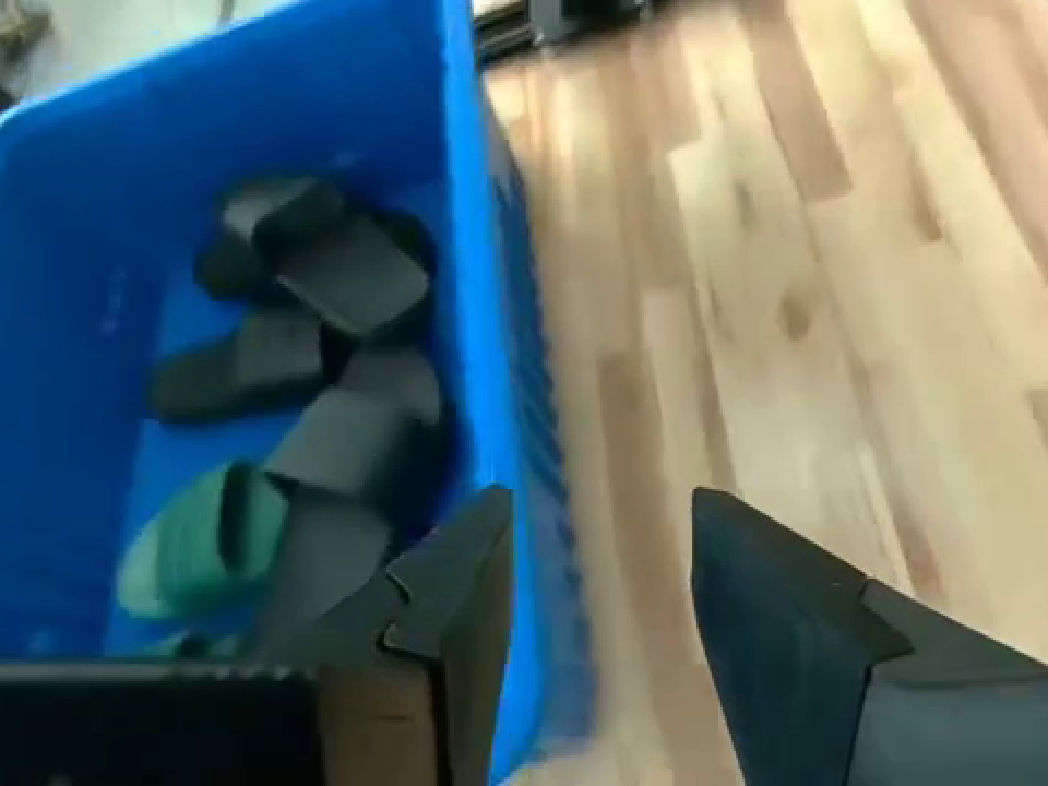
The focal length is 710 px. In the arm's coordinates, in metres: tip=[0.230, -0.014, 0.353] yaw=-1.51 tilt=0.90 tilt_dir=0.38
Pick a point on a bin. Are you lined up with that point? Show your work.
Bin: pixel (490, 328)
Spot straight below the gripper: (800, 705)
Error right in the image: about -0.109 m
Error up in the image: about 0.166 m
Image right, in the arm's axes = (cos(yaw), sin(yaw)) = (cos(-1.51), sin(-1.51)) = (0.061, -0.998)
Image up, in the arm's axes = (-sin(yaw), cos(yaw)) = (0.998, 0.061)
Move = error right * image right + error up * image up = -0.109 * (0.061, -0.998) + 0.166 * (0.998, 0.061) = (0.159, 0.119) m
Target = tip + move = (0.230, -0.014) + (0.159, 0.119) = (0.389, 0.105) m
Length of the move = sqrt(0.159^2 + 0.119^2) = 0.199 m
Lined up (within 0.02 m)? 0.199 >= 0.02, so no
